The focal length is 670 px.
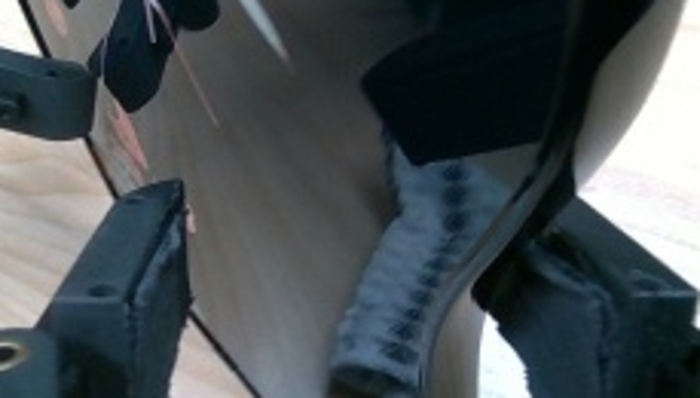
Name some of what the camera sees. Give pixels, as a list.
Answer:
- plate (325, 90)

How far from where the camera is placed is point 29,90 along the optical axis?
0.678 feet

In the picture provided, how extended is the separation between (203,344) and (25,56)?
0.119 metres

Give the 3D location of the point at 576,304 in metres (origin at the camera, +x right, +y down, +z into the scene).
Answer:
(0.026, 0.012, 0.080)

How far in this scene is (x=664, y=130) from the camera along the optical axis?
0.886 ft

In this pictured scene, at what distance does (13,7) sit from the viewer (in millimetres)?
407

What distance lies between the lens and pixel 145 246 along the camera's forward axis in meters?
0.080

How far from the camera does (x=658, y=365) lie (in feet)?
0.250

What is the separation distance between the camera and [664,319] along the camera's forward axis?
74 mm

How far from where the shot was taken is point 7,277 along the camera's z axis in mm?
275

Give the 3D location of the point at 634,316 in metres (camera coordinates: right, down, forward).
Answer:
(0.030, 0.012, 0.074)

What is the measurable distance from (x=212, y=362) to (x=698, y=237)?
17.5 cm

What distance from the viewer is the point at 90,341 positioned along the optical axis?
0.226ft

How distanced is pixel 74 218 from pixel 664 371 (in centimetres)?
26.6
